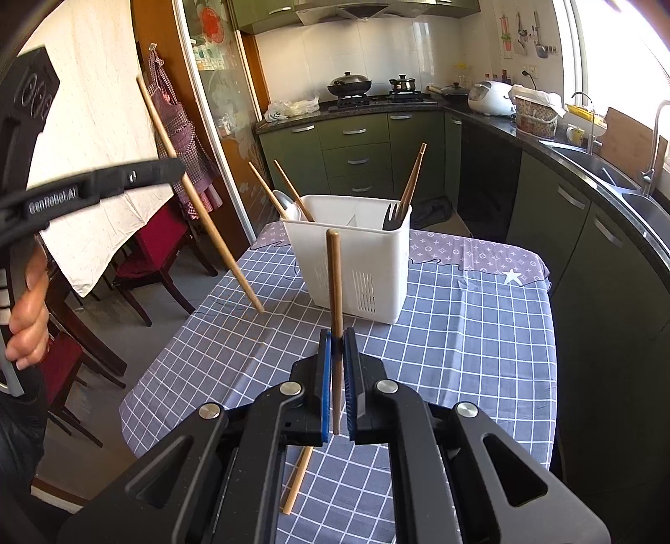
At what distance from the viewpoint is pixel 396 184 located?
1.797 metres

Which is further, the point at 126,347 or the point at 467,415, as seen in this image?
the point at 126,347

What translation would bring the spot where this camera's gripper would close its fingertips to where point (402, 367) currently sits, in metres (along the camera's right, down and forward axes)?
(0.085, 0.077, 0.168)

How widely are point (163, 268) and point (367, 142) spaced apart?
1.489 m

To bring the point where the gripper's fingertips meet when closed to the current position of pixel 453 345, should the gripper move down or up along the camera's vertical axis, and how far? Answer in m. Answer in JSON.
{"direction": "down", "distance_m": 0.053}

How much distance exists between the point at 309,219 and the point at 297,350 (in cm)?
17.8

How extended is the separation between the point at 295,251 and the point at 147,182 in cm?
21.5

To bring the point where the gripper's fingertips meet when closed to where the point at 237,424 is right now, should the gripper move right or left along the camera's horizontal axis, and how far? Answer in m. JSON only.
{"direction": "left", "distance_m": 0.031}

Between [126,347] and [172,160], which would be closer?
[172,160]

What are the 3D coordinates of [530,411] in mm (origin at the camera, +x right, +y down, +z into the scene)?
(236, 162, 207)

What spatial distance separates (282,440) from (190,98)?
137.4cm

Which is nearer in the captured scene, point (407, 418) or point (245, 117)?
point (407, 418)

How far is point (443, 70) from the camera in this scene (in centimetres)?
150.0

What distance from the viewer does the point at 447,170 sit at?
1.645 m

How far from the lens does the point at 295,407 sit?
0.247 ft

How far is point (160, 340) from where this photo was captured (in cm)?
135.3

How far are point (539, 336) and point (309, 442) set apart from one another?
36.6 centimetres

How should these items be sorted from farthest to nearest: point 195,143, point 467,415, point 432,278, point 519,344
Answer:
1. point 195,143
2. point 432,278
3. point 519,344
4. point 467,415

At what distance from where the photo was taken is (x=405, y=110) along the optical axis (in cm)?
139.9

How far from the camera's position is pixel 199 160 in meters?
1.090

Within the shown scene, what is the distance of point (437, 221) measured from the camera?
5.566 feet

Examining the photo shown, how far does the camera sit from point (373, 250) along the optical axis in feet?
0.855

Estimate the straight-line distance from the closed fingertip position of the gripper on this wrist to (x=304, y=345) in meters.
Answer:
0.232

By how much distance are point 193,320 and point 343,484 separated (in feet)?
1.213

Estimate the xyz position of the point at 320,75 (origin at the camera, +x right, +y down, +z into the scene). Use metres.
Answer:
(-0.102, -1.637, 1.630)

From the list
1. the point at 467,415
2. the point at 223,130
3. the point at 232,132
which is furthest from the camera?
the point at 232,132

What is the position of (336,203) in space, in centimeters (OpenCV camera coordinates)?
(0.5, -9.1, 31.5)
